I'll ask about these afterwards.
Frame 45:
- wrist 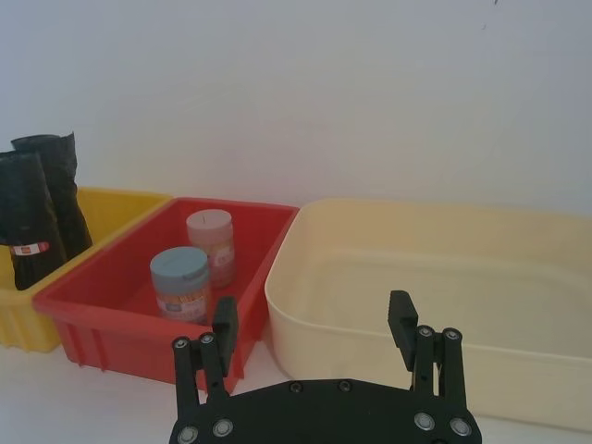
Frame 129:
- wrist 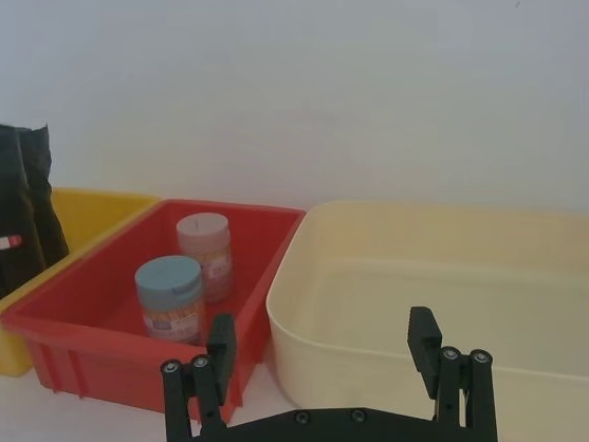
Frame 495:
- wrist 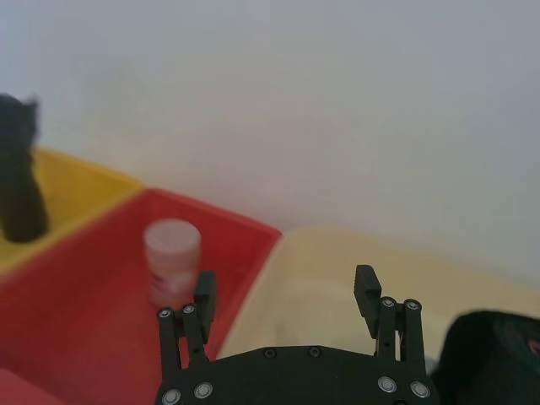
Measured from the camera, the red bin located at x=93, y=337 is 26.3 centimetres away.
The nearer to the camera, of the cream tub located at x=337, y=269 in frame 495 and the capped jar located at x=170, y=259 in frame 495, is the capped jar.
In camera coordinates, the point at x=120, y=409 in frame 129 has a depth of 30.3 centimetres.
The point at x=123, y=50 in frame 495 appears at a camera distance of 35.8 centimetres.
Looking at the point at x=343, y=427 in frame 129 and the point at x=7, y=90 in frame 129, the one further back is the point at x=7, y=90 in frame 129.
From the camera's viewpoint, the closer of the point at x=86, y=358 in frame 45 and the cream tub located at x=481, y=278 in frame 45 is the point at x=86, y=358 in frame 45.
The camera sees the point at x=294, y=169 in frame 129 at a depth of 48.6 centimetres.
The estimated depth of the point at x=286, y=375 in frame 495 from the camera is 10.0 centimetres.
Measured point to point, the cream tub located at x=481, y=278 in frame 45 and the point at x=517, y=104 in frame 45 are 19.0 centimetres apart.
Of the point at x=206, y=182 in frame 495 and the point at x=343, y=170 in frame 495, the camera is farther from the point at x=206, y=182 in frame 495.
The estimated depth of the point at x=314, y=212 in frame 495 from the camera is 37.3 centimetres.
